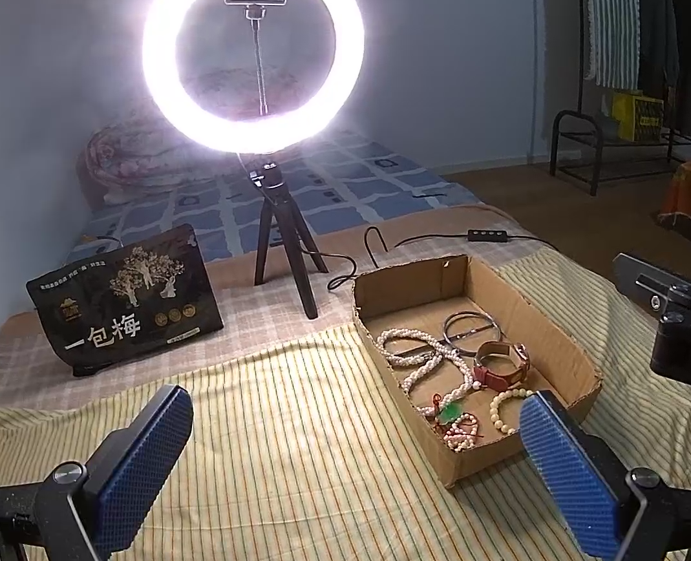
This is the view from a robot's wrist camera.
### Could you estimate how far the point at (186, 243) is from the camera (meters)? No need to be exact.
0.46 m

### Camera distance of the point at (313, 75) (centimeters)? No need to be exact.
43 cm

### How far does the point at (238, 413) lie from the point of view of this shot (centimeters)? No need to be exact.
39 cm

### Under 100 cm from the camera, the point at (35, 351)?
Yes

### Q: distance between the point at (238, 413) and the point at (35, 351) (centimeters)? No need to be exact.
39 cm

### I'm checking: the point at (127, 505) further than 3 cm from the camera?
Yes

